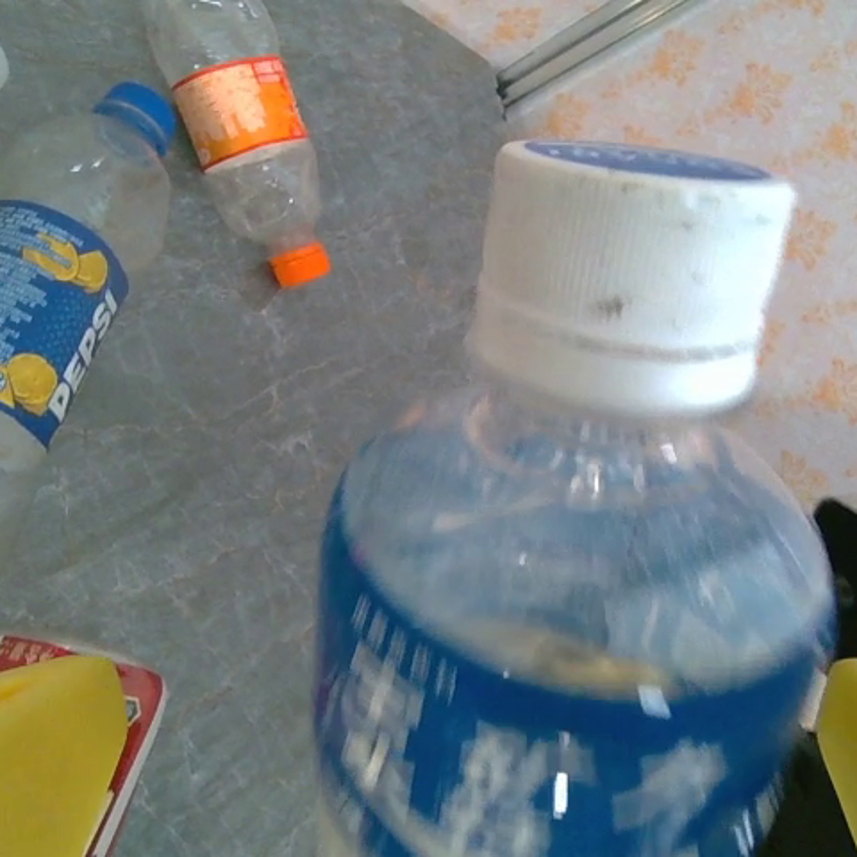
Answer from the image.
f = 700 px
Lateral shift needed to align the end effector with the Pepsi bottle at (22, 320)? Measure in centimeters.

left by 14.6 centimeters

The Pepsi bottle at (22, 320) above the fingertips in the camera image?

yes

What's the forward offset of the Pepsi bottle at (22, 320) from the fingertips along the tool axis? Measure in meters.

0.148 meters

